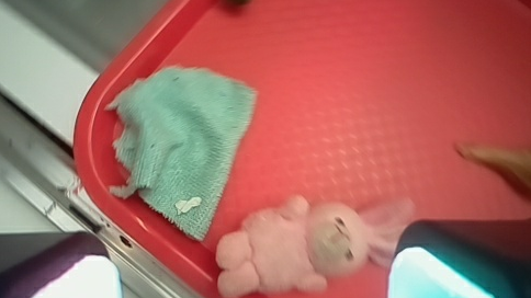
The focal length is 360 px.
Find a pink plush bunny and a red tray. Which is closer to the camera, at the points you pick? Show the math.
Pink plush bunny: at (287, 247), depth ≈ 17.4 cm
Red tray: at (373, 73), depth ≈ 23.1 cm
Depths: 17.4 < 23.1
Closer to the camera: pink plush bunny
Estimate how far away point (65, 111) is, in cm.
23.3
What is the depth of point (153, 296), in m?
0.194
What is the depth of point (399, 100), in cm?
22.7
